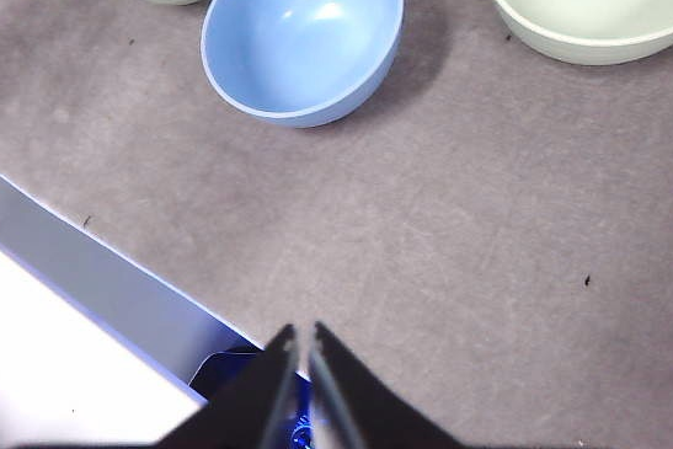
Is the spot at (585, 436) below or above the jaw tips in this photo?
below

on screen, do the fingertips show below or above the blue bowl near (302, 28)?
below

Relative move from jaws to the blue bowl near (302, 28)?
1 mm left, 63 mm up, 328 mm forward

